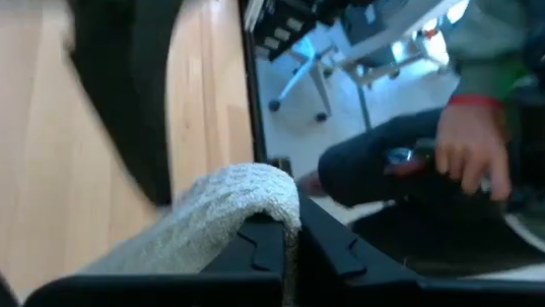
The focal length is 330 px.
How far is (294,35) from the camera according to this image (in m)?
0.854

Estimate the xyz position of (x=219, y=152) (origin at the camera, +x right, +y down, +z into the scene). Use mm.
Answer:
(-87, -1, 538)

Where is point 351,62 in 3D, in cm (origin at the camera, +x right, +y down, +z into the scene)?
(36.7, -42.4, 154.4)

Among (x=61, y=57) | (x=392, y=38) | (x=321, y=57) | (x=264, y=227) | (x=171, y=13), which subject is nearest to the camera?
(x=264, y=227)

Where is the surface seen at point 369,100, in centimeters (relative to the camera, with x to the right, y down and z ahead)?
(76.6, -42.1, 262.5)

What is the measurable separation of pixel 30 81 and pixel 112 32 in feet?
1.210

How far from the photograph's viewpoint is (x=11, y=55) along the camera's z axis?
385 millimetres

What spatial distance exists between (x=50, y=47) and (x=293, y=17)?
0.555 meters

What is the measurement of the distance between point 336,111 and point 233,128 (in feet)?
5.741

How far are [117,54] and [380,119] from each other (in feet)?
8.729

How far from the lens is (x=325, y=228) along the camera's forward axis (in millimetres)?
77

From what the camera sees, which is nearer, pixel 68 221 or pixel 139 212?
pixel 68 221

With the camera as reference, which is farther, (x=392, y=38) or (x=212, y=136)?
(x=392, y=38)

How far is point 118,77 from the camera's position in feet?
0.403

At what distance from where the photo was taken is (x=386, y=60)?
157.0cm

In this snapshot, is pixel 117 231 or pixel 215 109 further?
pixel 215 109

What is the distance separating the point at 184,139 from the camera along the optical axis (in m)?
0.504

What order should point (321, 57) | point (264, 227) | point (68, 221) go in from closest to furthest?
1. point (264, 227)
2. point (68, 221)
3. point (321, 57)

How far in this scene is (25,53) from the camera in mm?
396

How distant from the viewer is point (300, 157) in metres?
1.861

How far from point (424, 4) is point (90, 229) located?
1441mm

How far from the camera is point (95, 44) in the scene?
0.117 metres
